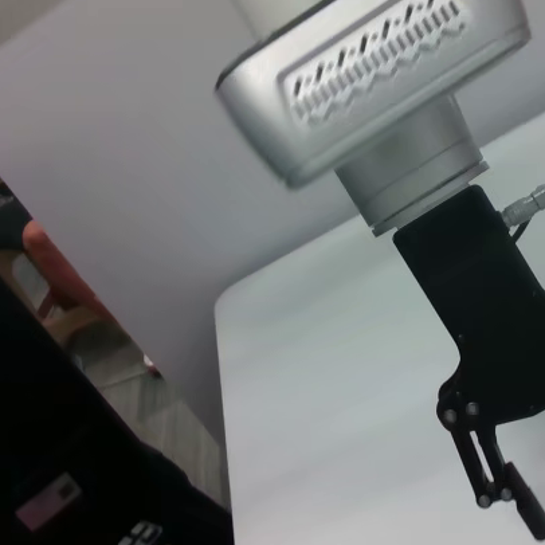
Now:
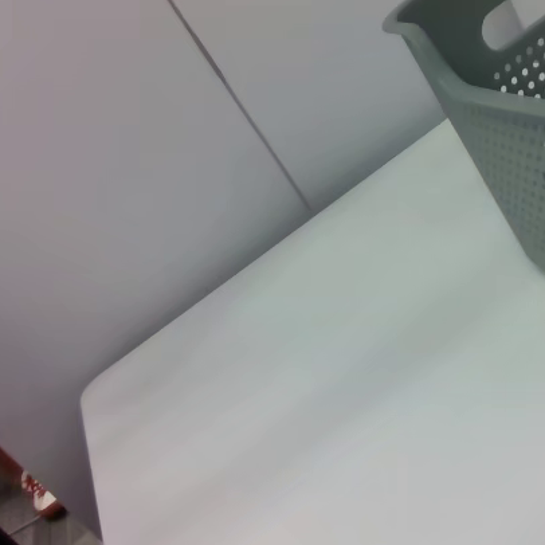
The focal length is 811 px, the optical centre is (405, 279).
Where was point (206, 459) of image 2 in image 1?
[341, 410]
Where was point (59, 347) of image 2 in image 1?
[201, 249]
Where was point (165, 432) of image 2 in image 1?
[300, 367]
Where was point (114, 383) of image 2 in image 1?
[250, 296]
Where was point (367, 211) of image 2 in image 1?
[537, 158]
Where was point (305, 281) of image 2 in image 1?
hidden
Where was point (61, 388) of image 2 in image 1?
[197, 290]
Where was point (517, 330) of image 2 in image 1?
out of view
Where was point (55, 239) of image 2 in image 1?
[211, 141]
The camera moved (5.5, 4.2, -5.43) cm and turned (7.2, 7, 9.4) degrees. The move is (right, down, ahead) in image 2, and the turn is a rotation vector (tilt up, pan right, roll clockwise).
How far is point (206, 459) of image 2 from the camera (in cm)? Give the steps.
In image 1: (341, 410)
Lens distortion: small
With the camera's turn undone = (341, 410) rotated by (-7.2, -7, -9.4) degrees = (269, 538)
Disparity in y = 538 - 459 = 79 px
Pixels from centre = 538 - 279 = 259 px
Depth = (focal length * move down - pixels from centre * move ahead) / disparity = (811 * 4.2 - 259 * (-5.43)) / 79 = (3406.2 - (-1406.37)) / 79 = 4812.57 / 79 = 60.9 cm
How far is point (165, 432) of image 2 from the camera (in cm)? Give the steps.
In image 1: (300, 367)
Lens distortion: small
With the camera's turn undone = (300, 367) rotated by (-7.2, -7, -9.4) degrees = (219, 500)
Disparity in y = 500 - 432 = 68 px
Pixels from centre = 500 - 279 = 221 px
Depth = (focal length * move down - pixels from centre * move ahead) / disparity = (811 * 4.2 - 221 * (-5.43)) / 68 = (3406.2 - (-1200.03)) / 68 = 4606.23 / 68 = 67.7 cm
